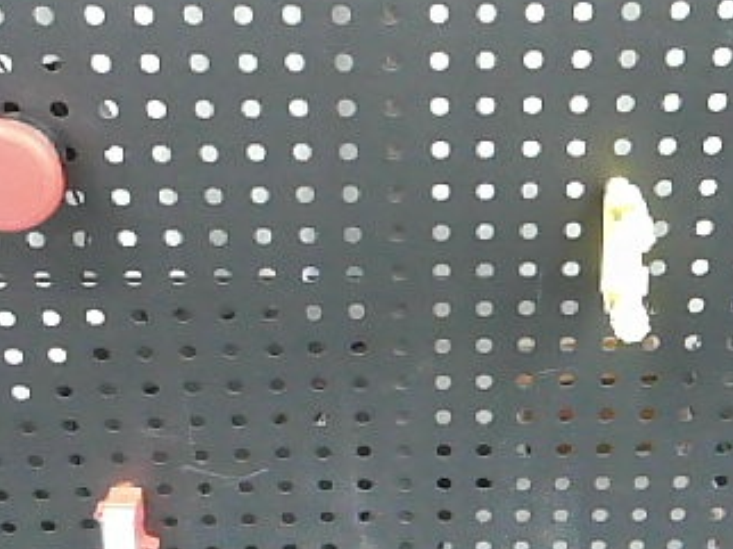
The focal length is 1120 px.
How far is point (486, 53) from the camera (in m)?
0.371
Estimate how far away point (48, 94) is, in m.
0.373
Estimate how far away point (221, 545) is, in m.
0.459
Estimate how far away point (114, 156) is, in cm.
38.2
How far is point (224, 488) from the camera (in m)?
0.448
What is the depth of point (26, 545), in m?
0.457
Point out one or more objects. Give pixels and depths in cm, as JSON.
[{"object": "red white connector block", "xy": [128, 543], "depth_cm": 43.7}, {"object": "yellow terminal block", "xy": [624, 276], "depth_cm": 36.7}, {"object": "black perforated pegboard panel", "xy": [265, 269], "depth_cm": 40.4}]
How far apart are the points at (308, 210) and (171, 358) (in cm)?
8.0
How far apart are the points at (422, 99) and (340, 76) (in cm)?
2.8
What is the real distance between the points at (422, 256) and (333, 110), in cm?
6.3
